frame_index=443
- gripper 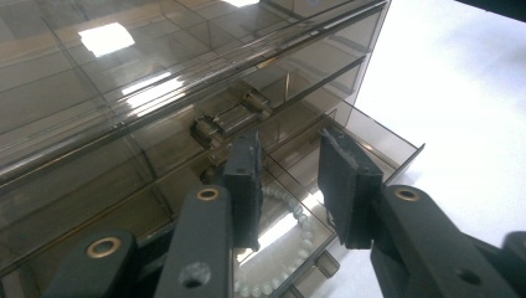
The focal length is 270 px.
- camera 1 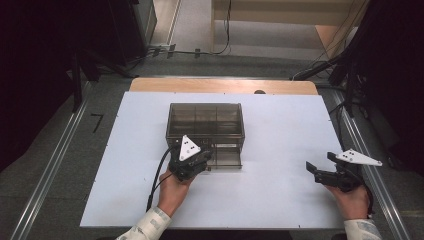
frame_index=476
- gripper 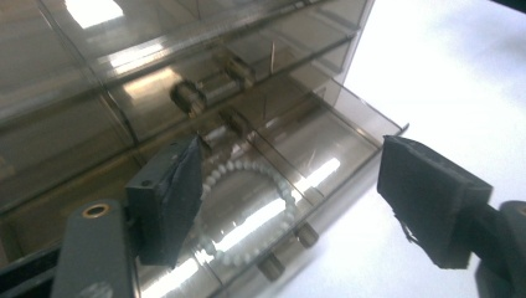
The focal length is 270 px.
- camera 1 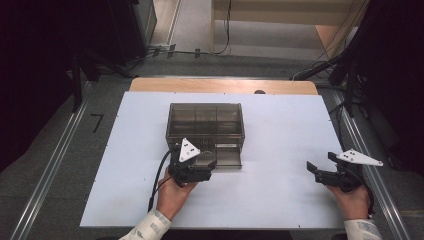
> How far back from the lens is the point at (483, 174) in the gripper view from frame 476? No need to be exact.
~20 cm
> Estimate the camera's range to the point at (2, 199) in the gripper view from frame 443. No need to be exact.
~7 cm
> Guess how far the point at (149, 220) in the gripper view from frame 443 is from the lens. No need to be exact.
~11 cm
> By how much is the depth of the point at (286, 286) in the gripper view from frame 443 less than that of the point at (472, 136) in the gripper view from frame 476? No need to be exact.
10 cm
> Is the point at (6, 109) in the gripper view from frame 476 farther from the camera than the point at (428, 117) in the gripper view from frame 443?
no
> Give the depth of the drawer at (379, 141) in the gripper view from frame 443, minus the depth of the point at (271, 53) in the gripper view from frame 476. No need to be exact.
7 cm
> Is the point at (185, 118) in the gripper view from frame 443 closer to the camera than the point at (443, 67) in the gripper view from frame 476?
yes
